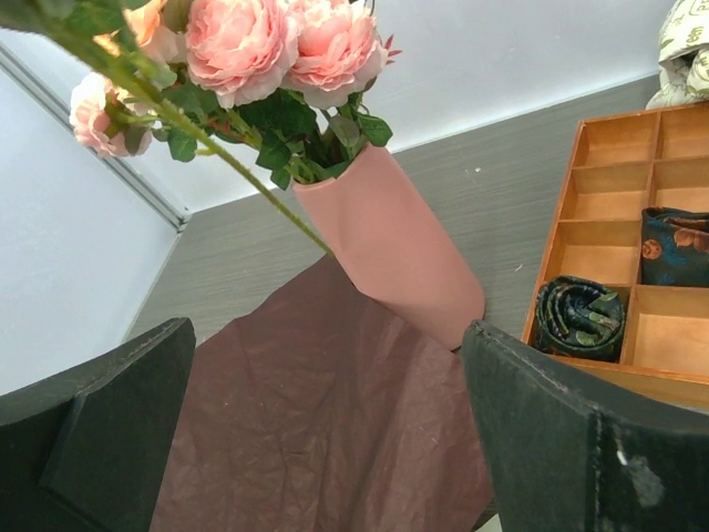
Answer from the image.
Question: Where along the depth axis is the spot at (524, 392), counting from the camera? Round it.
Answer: Roughly 10 centimeters from the viewpoint.

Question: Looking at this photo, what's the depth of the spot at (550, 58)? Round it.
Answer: 72 centimeters from the camera.

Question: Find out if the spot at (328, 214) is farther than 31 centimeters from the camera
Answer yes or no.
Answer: yes

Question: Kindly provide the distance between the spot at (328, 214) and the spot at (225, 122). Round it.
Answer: I'd say 12 centimeters.

